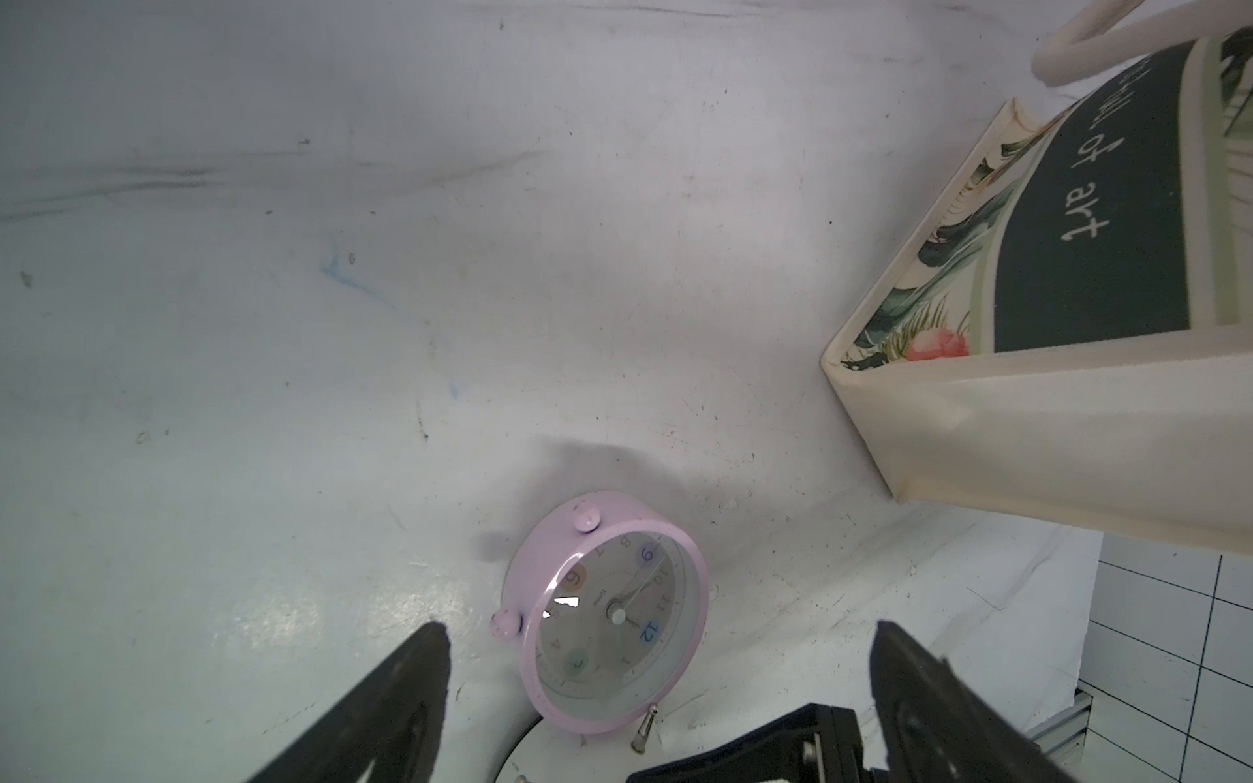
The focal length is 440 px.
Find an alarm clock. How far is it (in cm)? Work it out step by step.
Location: (602, 613)
Endpoints: (514, 556), (683, 672)
Size in pixels = sqrt((683 - 514)^2 + (672 - 556)^2) = 205 px
Actual size: about 8.8 cm
Distance = focal length * actual size / size in pixels = 440 * 8.8 / 205 = 18.9 cm
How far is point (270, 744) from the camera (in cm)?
15.1
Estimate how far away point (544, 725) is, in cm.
19.8
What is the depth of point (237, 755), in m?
0.147
